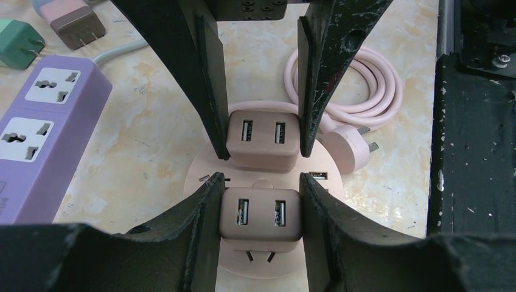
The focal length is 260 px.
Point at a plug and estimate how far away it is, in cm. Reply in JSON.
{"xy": [22, 42], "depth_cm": 24.7}
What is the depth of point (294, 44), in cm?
27.5
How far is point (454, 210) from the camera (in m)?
0.201
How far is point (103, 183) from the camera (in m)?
0.208
